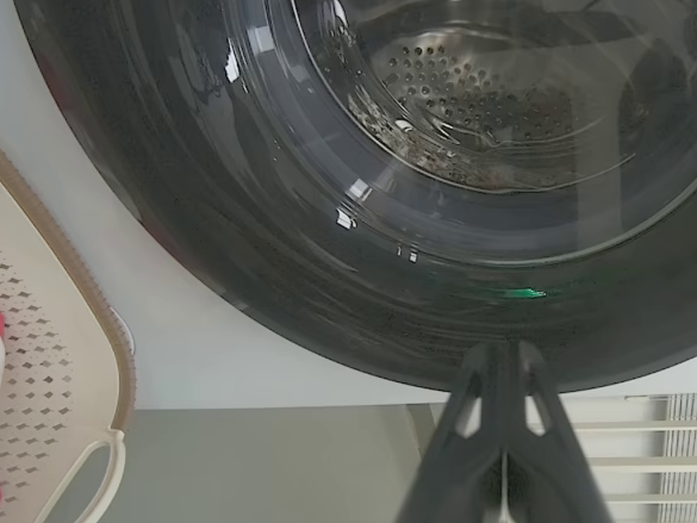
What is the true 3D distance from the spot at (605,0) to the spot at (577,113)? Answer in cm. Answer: 7.3
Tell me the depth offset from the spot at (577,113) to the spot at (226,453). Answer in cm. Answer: 55.0
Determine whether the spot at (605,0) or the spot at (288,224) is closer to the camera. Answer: spot at (605,0)
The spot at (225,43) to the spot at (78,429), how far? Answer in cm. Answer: 30.2
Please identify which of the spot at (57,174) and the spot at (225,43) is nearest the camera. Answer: spot at (225,43)
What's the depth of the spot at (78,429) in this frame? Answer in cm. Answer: 48.7
